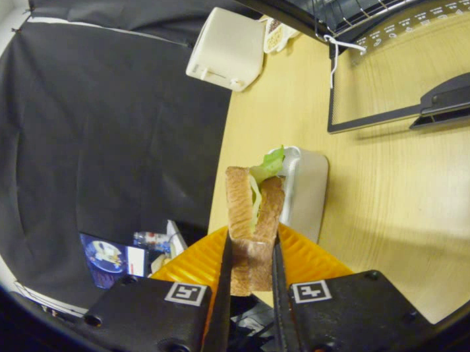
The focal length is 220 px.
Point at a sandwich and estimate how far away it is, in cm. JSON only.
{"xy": [248, 229], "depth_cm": 11.5}
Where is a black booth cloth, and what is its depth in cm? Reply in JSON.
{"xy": [101, 136], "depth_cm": 81.5}
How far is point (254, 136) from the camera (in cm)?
39.1
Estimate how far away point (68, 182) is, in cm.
75.8
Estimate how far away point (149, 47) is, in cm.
81.3
